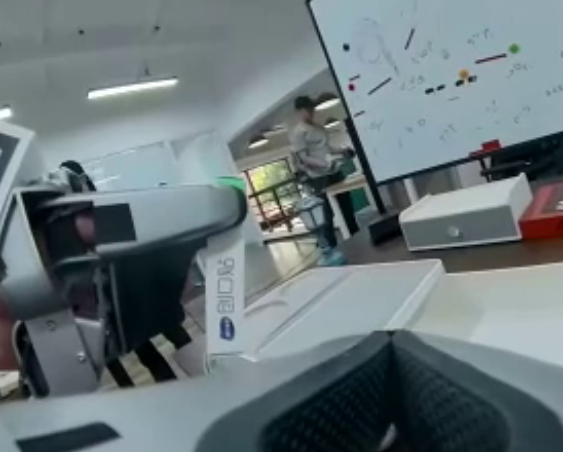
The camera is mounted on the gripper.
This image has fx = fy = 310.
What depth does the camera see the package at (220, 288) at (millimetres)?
Roughly 186mm from the viewpoint.
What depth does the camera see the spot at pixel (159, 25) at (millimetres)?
Roughly 3960mm from the viewpoint.
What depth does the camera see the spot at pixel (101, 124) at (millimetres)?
Roughly 5001mm from the viewpoint.
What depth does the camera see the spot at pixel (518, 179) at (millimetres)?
Roughly 446mm from the viewpoint.
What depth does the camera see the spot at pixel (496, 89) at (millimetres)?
Roughly 731mm from the viewpoint.
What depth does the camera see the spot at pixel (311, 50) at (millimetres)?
Roughly 3636mm from the viewpoint.
